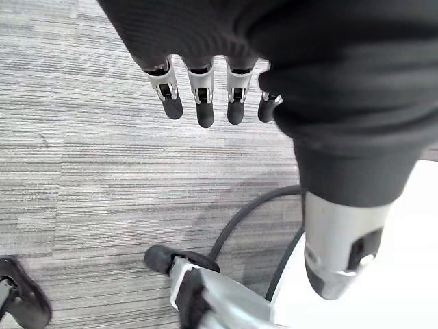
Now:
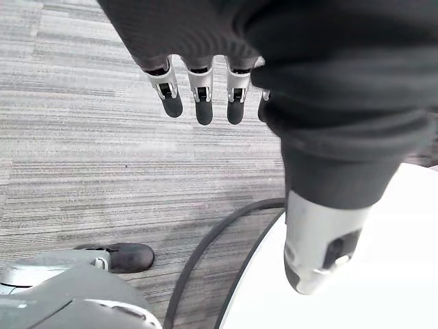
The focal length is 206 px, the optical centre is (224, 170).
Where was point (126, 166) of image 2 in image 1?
[163, 149]
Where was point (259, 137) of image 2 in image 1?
hidden
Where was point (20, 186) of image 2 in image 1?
[72, 164]
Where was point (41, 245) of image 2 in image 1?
[93, 217]
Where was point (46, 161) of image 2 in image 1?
[93, 142]
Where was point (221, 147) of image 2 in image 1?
[250, 134]
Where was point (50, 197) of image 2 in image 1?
[98, 175]
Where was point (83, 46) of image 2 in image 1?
hidden
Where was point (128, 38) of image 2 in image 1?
on the gripper
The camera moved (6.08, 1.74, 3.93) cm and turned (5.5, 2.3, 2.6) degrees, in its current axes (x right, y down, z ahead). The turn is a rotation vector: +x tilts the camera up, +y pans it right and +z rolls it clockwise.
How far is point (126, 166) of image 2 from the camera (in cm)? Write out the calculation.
Same point in image 1: (163, 149)
Lens distortion: small
With the camera's turn undone = (163, 149) rotated by (-5.5, -2.3, -2.6) degrees = (154, 172)
Shift in x = 154 - 126 = 28 px
Pixels from centre = 154 - 224 = -70 px
Depth = (focal length * move right - pixels from centre * move ahead) / shift = (206 * 6.08 - (-70) * 3.93) / 28 = (1252.48 - (-275.1)) / 28 = 1527.58 / 28 = 54.6 cm
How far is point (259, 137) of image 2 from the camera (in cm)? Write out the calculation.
Same point in image 1: hidden, so can't triangulate
Depth by eye: about 68.1 cm
